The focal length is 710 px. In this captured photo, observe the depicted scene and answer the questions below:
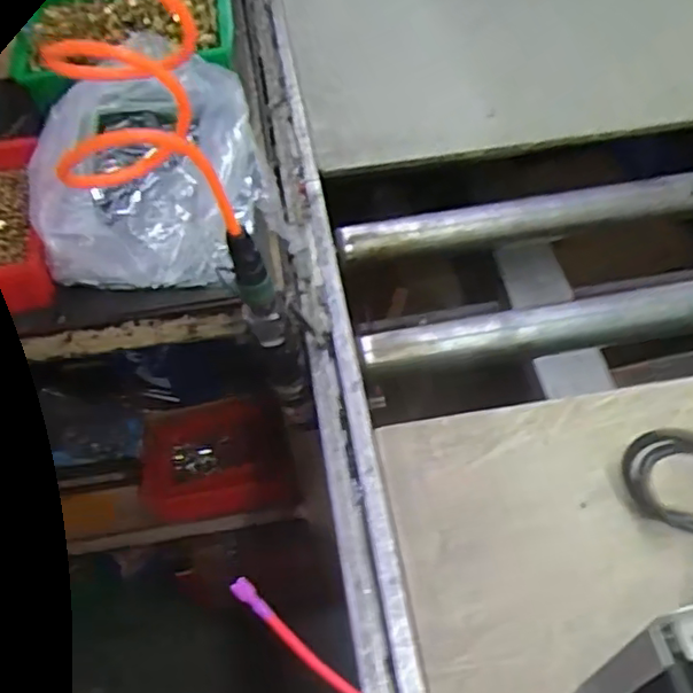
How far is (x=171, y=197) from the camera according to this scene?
26.42 inches

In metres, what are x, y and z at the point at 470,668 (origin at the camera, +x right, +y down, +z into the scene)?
(0.082, 0.213, 0.470)

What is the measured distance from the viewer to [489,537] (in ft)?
1.72

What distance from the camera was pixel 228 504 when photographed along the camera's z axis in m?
0.94

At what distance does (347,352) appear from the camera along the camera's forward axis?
2.062 feet

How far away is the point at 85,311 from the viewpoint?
2.168 feet

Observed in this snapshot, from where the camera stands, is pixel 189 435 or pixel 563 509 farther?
pixel 189 435

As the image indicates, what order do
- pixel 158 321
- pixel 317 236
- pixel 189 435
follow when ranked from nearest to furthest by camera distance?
1. pixel 158 321
2. pixel 317 236
3. pixel 189 435

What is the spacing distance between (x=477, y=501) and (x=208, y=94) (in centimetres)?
46.4

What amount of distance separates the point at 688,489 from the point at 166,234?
0.50m

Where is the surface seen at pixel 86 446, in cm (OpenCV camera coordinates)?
(-35.6, 13.8, 97.4)

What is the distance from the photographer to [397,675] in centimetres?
47.1

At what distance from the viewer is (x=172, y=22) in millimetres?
789

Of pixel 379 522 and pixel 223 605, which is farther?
pixel 223 605

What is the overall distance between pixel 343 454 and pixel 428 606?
0.446 feet

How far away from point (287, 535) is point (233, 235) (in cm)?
59.9

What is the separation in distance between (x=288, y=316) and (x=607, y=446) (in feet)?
0.91

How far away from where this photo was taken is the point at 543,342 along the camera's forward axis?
67.5 centimetres

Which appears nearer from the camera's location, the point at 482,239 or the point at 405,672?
the point at 405,672

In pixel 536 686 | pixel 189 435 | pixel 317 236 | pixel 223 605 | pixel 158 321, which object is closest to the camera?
pixel 536 686

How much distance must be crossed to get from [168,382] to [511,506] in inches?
23.15

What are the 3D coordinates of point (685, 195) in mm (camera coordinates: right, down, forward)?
(367, -163, 768)

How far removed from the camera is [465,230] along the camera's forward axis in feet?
2.47
